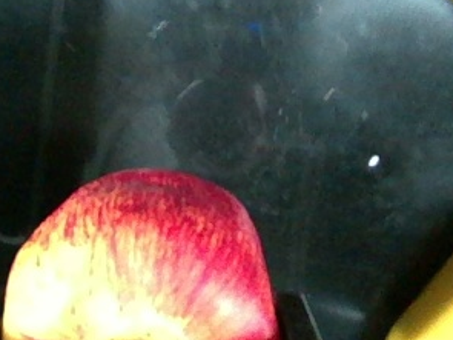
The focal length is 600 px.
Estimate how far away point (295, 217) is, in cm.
27.4
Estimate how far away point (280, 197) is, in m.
0.274
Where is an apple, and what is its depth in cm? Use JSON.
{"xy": [143, 337], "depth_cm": 12.5}
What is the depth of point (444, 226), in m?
0.265
